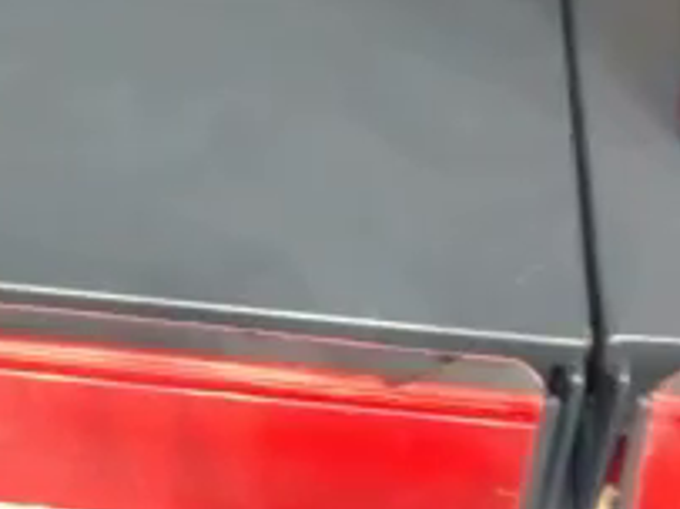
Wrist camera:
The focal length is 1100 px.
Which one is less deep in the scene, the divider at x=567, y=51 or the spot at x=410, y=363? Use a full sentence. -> Of the divider at x=567, y=51 and the spot at x=410, y=363, nearest the camera position is the spot at x=410, y=363.
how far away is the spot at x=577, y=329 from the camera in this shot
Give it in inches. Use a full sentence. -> Measured from the camera, the spot at x=577, y=329 is 7.6 in away.
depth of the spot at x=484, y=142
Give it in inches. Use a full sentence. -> The estimated depth of the spot at x=484, y=142 from the camera is 8.7 in.
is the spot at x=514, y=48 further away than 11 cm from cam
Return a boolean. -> True
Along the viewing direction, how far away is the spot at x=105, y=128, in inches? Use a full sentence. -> Measured from the camera, the spot at x=105, y=128 is 8.7 in away.
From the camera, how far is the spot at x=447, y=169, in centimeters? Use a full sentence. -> The camera sees the spot at x=447, y=169 at a depth of 21.6 cm.
